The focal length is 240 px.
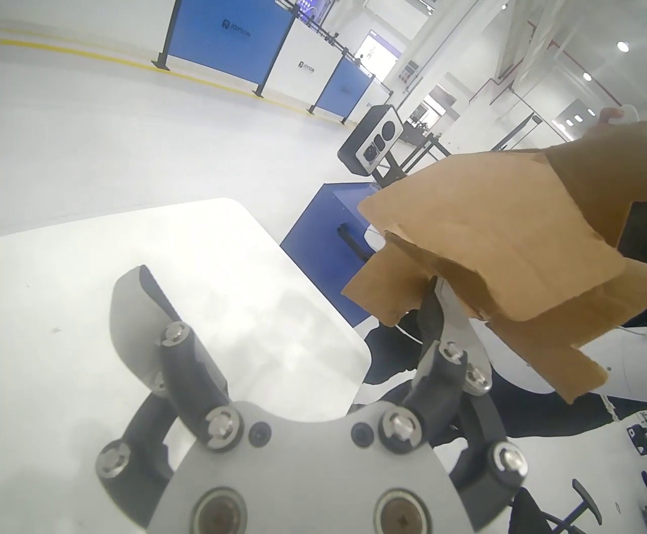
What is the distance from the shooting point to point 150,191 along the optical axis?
1.438 metres

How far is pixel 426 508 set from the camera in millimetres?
46

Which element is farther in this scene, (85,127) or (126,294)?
(85,127)

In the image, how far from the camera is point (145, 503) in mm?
53

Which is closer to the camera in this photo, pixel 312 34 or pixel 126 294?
pixel 126 294

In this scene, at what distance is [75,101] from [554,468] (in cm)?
516.4

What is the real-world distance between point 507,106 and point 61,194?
7.834 metres

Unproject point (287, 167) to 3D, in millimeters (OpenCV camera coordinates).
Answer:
(-295, -1113, 2682)

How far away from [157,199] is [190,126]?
1.091 metres

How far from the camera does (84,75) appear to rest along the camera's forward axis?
170.5 centimetres

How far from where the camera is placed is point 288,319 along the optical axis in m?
0.545

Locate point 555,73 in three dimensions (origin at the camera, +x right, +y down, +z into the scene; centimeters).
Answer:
(536.7, -431.3, 469.9)

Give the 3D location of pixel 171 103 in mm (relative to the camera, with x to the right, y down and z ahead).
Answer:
(-1323, -1511, 2148)

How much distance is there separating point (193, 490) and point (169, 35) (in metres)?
3.560

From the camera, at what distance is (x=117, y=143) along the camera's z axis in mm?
1497

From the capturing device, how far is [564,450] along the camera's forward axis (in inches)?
95.64

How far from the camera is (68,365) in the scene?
29.2cm

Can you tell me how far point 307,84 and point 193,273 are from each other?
4.542 m

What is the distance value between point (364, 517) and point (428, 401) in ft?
0.119

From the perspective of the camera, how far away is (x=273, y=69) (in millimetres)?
3304

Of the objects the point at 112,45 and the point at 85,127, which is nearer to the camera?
the point at 85,127

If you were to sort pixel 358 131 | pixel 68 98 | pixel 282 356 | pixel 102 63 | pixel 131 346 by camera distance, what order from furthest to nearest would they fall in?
pixel 102 63
pixel 68 98
pixel 282 356
pixel 358 131
pixel 131 346

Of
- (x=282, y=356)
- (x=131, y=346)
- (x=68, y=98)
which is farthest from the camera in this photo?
(x=68, y=98)
